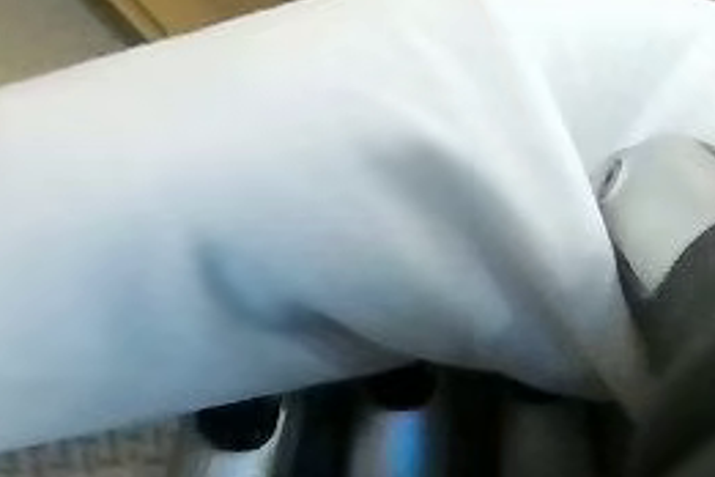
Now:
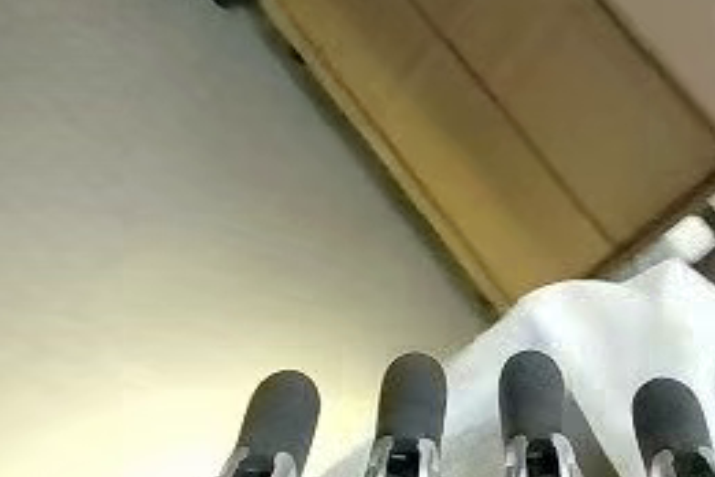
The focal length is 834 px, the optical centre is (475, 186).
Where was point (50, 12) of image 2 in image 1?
out of view
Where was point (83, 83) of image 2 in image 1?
out of view
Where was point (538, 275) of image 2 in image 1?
hidden
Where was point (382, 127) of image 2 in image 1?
out of view
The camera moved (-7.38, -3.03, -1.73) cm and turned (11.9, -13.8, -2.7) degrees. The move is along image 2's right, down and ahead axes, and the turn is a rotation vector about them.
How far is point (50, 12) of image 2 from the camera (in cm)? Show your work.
Same point in image 1: out of view, so can't triangulate
Depth ≈ 80.9 cm
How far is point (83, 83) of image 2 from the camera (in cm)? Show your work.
Same point in image 1: out of view, so can't triangulate
Depth ≈ 78.6 cm
